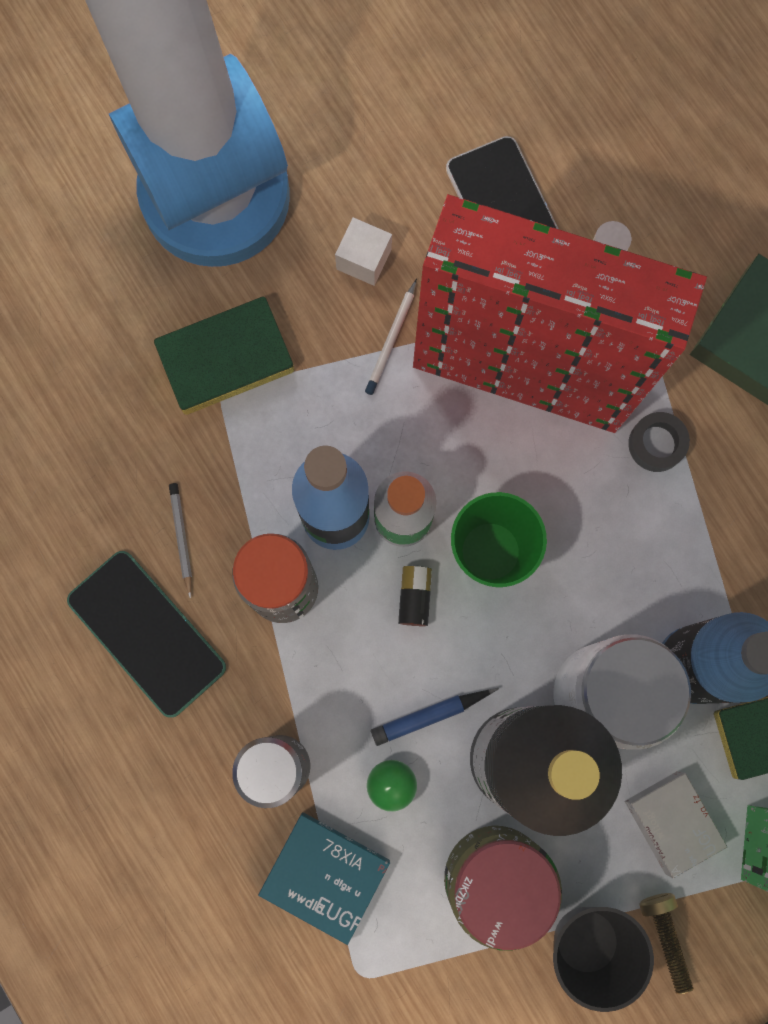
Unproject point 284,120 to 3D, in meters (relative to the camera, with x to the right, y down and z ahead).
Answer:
(-0.093, -0.366, 1.199)

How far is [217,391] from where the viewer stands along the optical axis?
1132mm

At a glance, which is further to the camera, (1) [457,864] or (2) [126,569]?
(2) [126,569]

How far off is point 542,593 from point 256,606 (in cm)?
27.1

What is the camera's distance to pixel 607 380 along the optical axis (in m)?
1.01

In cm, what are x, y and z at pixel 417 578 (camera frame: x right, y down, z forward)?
(2.9, 5.7, 110.5)

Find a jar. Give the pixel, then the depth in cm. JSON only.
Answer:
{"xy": [502, 888], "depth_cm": 98.6}

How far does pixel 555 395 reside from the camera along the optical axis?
1.10m

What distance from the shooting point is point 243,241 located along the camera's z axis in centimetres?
114.3

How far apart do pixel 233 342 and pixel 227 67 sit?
0.763ft

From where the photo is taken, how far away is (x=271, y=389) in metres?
1.16

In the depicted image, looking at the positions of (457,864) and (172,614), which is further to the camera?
(172,614)

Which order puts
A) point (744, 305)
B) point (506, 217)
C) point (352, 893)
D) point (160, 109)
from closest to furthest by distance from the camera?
point (506, 217), point (160, 109), point (352, 893), point (744, 305)

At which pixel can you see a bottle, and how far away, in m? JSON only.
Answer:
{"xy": [724, 658], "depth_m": 0.949}

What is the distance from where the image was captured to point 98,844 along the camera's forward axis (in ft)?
3.59

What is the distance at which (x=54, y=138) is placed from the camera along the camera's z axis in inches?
47.04

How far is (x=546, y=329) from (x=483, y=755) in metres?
0.32

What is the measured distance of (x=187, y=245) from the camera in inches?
44.98

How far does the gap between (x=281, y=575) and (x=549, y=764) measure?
27.5 cm
